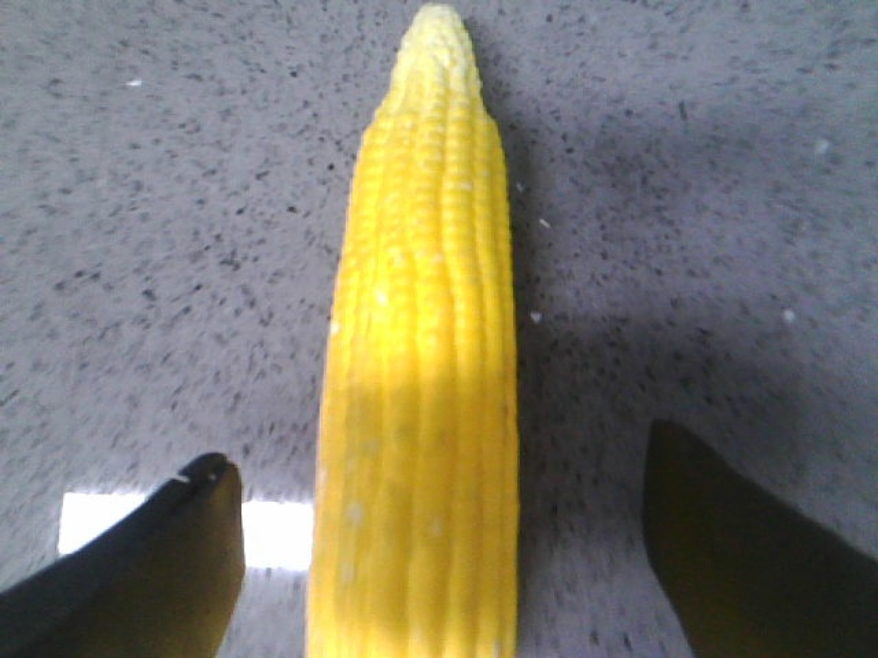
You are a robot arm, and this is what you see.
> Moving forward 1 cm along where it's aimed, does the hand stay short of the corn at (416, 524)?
Yes.
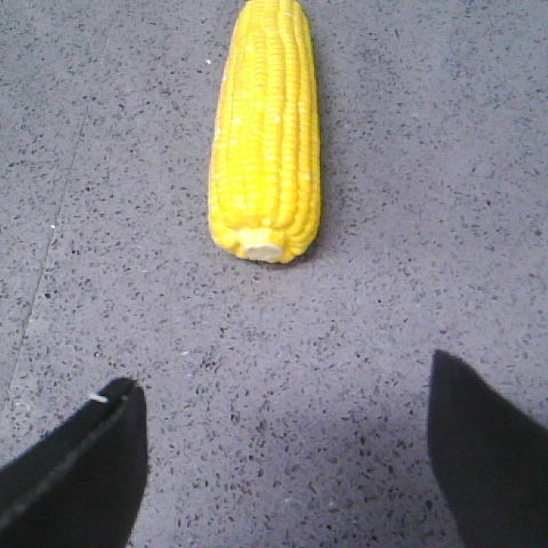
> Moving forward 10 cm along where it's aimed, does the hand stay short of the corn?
Yes.
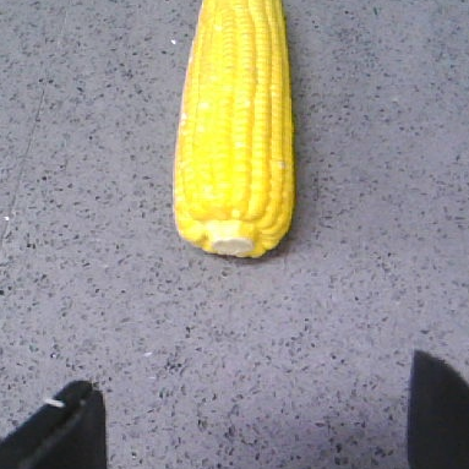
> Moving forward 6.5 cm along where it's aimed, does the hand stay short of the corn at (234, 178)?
Yes.
